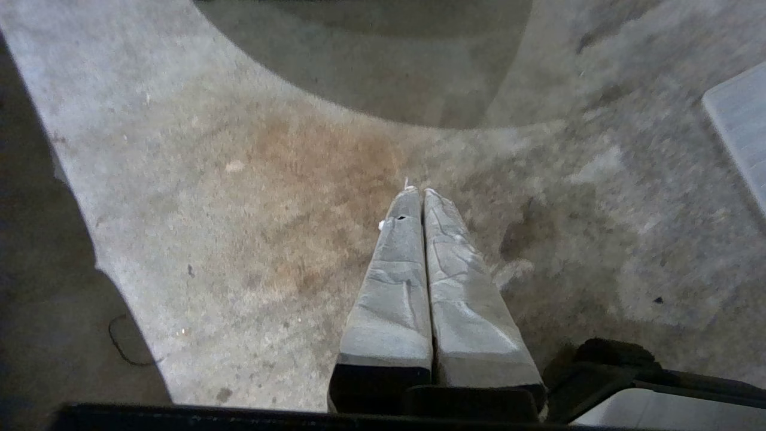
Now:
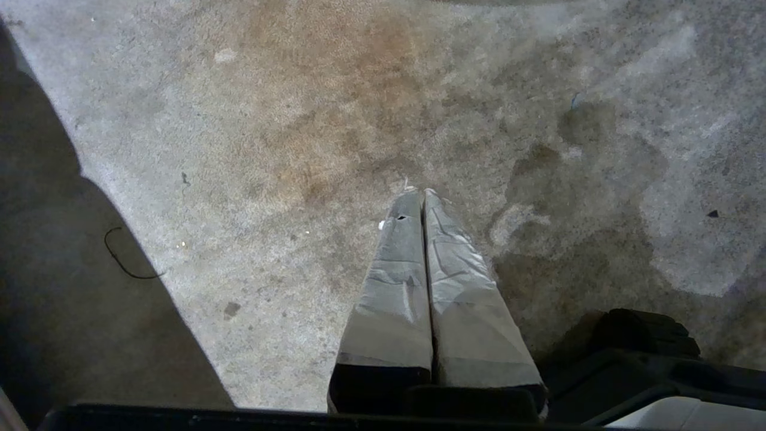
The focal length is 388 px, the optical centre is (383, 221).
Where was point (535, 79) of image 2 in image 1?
[496, 186]
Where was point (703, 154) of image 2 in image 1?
[642, 248]
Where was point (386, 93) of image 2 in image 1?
[371, 197]
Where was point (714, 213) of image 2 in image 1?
[659, 299]
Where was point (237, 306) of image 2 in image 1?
[229, 392]
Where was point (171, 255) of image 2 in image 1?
[170, 342]
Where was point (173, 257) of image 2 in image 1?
[172, 344]
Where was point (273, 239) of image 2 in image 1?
[268, 326]
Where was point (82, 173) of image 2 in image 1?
[97, 266]
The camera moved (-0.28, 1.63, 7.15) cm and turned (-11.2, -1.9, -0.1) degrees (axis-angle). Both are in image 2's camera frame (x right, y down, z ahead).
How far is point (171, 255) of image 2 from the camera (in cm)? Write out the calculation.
Same point in image 1: (170, 342)
Lens distortion: small
With the camera's turn undone = (170, 342) rotated by (11.2, 1.9, 0.1) degrees = (194, 261)
Shift in x = 194 − 171 = 23 px
Pixels from centre = 194 − 383 = -189 px
Depth = (focal length × move right − pixels from centre × move ahead) ÷ shift = (388 × (-0.28) − (-189) × 7.15) ÷ 23 = (-108.64 − (-1351.35)) ÷ 23 = 1242.71 ÷ 23 = 54.0 cm
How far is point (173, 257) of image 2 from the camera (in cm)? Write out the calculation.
Same point in image 1: (172, 344)
Lens distortion: small
With the camera's turn undone = (172, 344) rotated by (11.2, 1.9, 0.1) degrees = (196, 263)
Shift in x = 196 − 173 = 23 px
Pixels from centre = 196 − 383 = -187 px
Depth = (focal length × move right − pixels from centre × move ahead) ÷ shift = (388 × (-0.28) − (-187) × 7.15) ÷ 23 = (-108.64 − (-1337.05)) ÷ 23 = 1228.41 ÷ 23 = 53.4 cm
